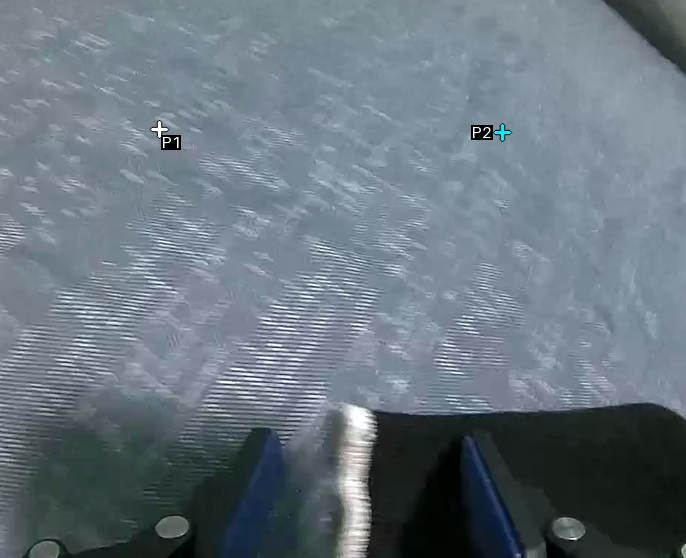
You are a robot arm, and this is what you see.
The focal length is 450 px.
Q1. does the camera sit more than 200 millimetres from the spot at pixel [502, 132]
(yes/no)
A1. yes

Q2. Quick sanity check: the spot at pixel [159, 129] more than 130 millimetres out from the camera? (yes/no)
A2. yes

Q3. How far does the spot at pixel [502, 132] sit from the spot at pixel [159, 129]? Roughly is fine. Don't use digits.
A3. one hundred eighty-two millimetres

